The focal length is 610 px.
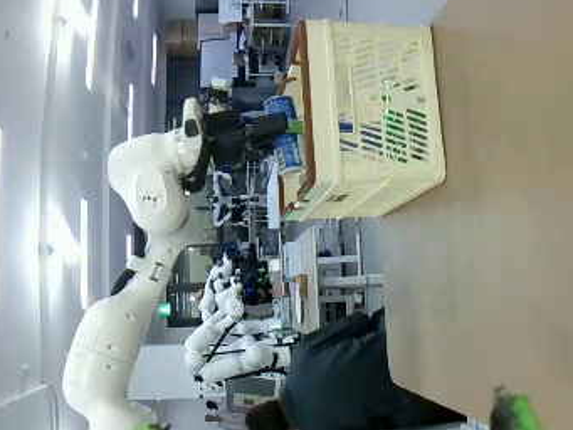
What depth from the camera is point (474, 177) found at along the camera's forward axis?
76.6 centimetres

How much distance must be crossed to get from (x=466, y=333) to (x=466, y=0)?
0.460 m

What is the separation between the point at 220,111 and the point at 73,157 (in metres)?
3.708

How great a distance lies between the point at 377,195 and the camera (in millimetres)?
965

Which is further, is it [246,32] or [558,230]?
[246,32]

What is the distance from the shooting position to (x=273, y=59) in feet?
17.880

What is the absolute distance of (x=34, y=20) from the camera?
3.665m

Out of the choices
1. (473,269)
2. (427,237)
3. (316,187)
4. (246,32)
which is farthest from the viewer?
(246,32)

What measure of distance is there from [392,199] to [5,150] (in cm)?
294.7

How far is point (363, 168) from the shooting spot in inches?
33.35

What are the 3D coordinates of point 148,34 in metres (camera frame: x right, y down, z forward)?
(-1.273, -1.652, 5.302)

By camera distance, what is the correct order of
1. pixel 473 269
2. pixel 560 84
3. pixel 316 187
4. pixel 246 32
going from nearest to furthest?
pixel 560 84 < pixel 473 269 < pixel 316 187 < pixel 246 32

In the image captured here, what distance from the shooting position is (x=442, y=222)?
2.933 ft

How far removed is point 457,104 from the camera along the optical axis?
816 mm

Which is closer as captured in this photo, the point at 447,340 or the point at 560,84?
the point at 560,84

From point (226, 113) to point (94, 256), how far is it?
4.069 m

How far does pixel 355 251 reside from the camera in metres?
4.501

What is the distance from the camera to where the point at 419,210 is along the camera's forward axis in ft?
3.274

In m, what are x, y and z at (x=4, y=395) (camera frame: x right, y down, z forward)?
(-1.599, 0.978, 3.043)

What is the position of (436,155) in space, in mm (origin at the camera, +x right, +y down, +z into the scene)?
(217, -89, 866)

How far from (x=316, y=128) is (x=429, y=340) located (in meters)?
0.399

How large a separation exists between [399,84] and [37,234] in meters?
3.361
